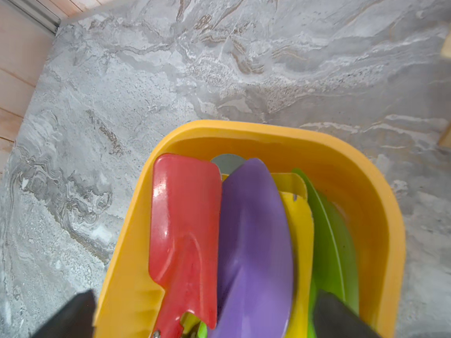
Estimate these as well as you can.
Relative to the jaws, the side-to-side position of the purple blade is 0.7 inches right.
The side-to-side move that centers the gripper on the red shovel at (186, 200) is 0.5 inches left.
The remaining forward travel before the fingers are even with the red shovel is 2.1 inches.
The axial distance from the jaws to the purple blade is 1.1 inches.
